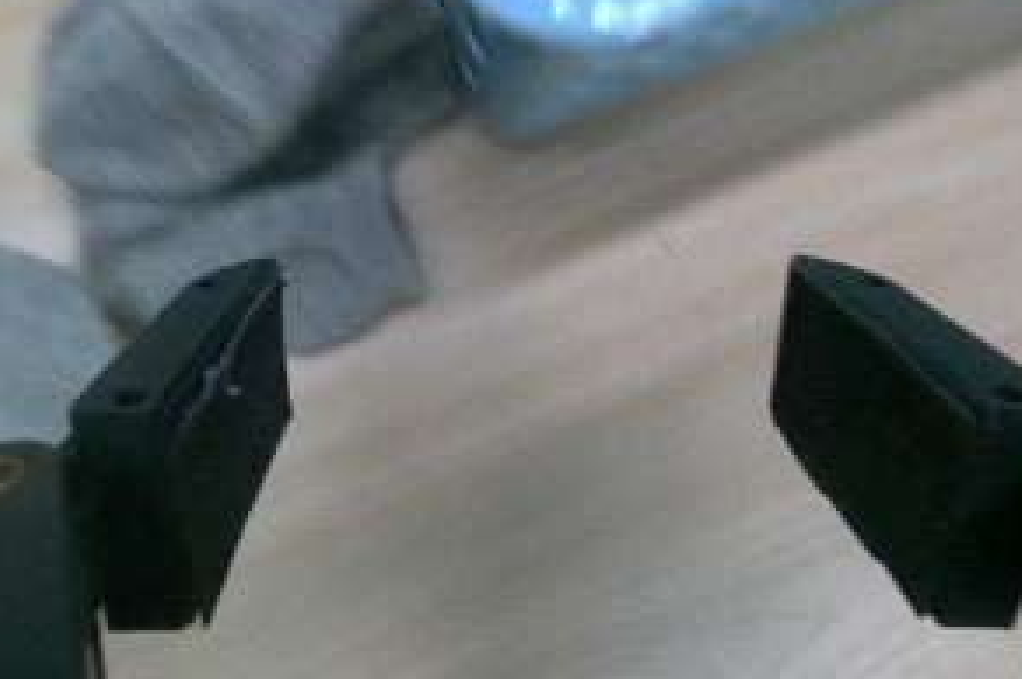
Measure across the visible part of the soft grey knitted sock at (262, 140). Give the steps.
Real size ≈ 6.7 cm
Opposite edges: (39, 107), (385, 159)
Apparent size = √((385 - 39)² + (159 - 107)²) = 350 px
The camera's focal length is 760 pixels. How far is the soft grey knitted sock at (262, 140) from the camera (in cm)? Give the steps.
Distance from the camera = focal length × real size / apparent size = 760 × 6.7 / 350 = 14.5 cm
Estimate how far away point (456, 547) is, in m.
0.163
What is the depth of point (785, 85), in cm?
18.3
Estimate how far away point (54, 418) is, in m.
0.155
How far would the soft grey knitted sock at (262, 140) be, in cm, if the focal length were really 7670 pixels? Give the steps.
Distance from the camera = focal length × real size / apparent size = 7670 × 6.7 / 350 = 146.8 cm
